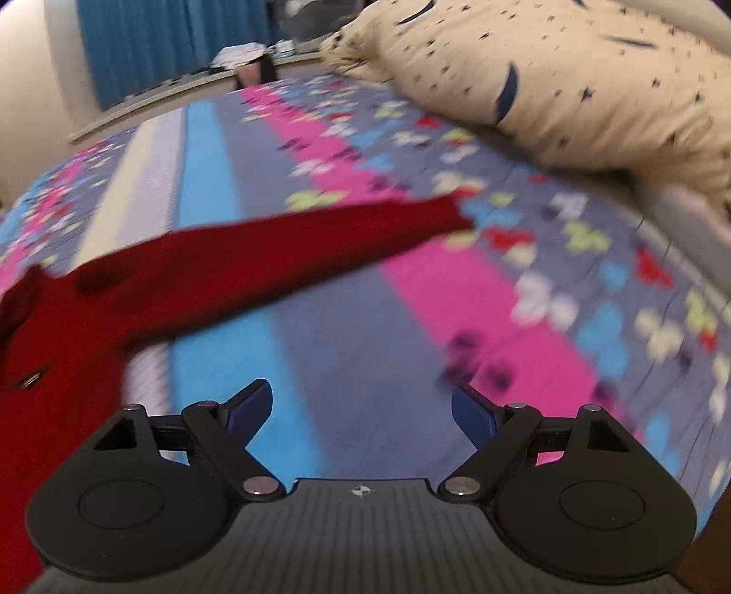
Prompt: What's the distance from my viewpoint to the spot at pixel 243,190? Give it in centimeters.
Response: 49.2 centimeters or so.

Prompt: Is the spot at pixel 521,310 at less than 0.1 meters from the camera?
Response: nope

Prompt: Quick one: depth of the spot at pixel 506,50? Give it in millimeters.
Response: Approximately 431 millimeters.

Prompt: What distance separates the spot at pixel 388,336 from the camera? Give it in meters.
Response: Looks like 0.281 meters.

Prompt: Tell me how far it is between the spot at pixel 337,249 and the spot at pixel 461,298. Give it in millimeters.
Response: That's roughly 128 millimeters.

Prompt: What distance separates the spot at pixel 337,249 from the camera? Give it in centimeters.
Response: About 33.3 centimeters from the camera.

